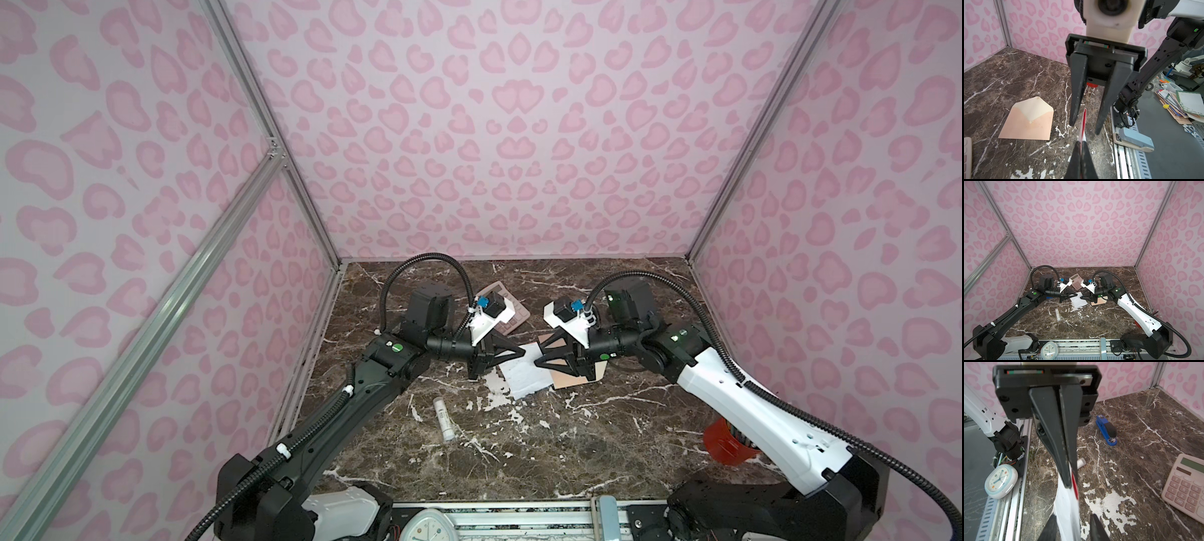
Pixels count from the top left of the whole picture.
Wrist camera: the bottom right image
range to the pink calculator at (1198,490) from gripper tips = 0.397 metres
